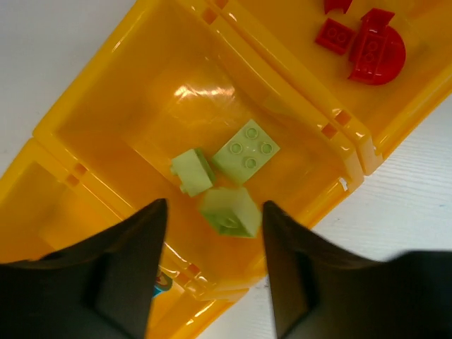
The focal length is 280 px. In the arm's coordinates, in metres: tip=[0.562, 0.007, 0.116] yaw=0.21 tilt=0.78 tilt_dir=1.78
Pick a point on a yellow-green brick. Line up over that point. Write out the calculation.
Yellow-green brick: pixel (228, 211)
Spot straight below the gripper: (215, 192)
Error right in the image ≈ 0.008 m
Error up in the image ≈ -0.011 m
Image right, in the arm's axes = (cos(yaw), sin(yaw)) = (cos(0.21), sin(0.21)) = (0.978, 0.208)
Image up, in the arm's axes = (-sin(yaw), cos(yaw)) = (-0.208, 0.978)
Move = error right * image right + error up * image up = 0.008 * (0.978, 0.208) + (-0.011) * (-0.208, 0.978) = (0.010, -0.009) m
Target = tip + move = (0.562, 0.007) + (0.010, -0.009) = (0.572, -0.002) m
Distance to move = sqrt(0.010^2 + (-0.009)^2) = 0.013 m
Already lined up (within 0.02 m)? 0.013 < 0.02, so yes
